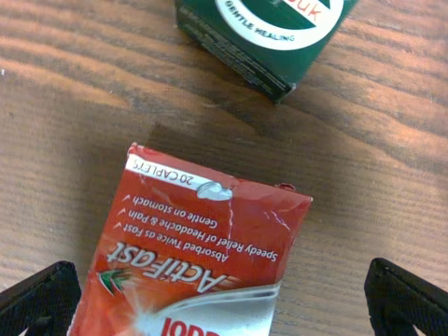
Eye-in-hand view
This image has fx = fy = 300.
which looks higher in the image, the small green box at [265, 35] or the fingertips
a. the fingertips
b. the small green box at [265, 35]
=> b. the small green box at [265, 35]
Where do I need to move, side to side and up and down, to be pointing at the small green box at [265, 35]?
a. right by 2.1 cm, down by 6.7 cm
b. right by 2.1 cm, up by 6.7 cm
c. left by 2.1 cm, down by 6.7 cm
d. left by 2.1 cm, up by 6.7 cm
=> b. right by 2.1 cm, up by 6.7 cm
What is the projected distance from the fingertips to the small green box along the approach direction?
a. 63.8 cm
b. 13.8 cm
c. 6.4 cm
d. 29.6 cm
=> c. 6.4 cm
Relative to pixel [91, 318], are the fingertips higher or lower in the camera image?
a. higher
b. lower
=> a. higher
